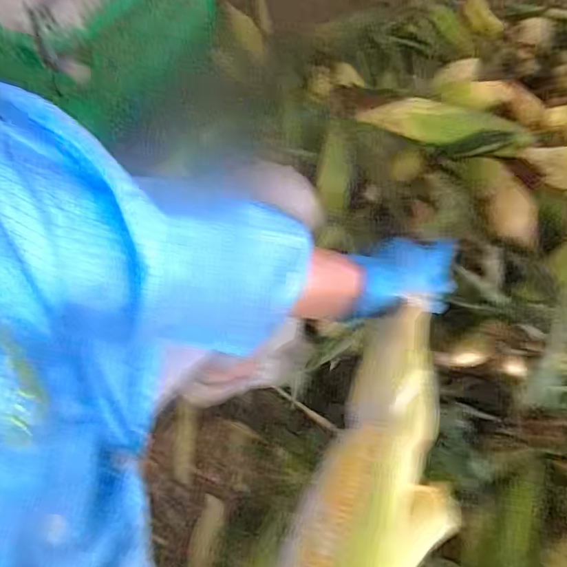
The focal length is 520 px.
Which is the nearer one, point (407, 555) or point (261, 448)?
point (407, 555)

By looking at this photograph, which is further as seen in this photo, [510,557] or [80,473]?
[510,557]

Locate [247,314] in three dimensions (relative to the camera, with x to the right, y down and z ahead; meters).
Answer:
(-0.026, 0.022, 0.374)

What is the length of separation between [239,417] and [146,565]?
0.345 metres

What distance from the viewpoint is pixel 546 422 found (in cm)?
58.2

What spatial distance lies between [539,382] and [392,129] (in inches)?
16.12

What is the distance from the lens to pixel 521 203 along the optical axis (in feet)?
2.171

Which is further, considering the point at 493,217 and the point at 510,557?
the point at 493,217

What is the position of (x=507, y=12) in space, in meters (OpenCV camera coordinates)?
(0.457, -0.554, 1.068)

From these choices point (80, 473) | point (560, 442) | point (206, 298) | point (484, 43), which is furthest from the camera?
point (484, 43)

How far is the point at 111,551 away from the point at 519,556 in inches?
17.80

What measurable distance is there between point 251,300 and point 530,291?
1.265ft

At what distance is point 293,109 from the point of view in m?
0.840

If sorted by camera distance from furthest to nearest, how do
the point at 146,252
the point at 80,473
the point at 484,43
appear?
1. the point at 484,43
2. the point at 80,473
3. the point at 146,252

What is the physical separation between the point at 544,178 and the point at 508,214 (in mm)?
83

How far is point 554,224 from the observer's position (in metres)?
0.676

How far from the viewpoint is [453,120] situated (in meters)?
0.734

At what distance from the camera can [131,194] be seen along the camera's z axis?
0.953 ft

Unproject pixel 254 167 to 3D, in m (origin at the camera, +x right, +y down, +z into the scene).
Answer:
(-0.028, -0.113, 0.512)

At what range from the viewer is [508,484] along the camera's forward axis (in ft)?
2.013

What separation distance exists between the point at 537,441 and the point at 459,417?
0.088 meters

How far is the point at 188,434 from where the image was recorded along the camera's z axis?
812 mm

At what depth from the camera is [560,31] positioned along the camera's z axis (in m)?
1.020
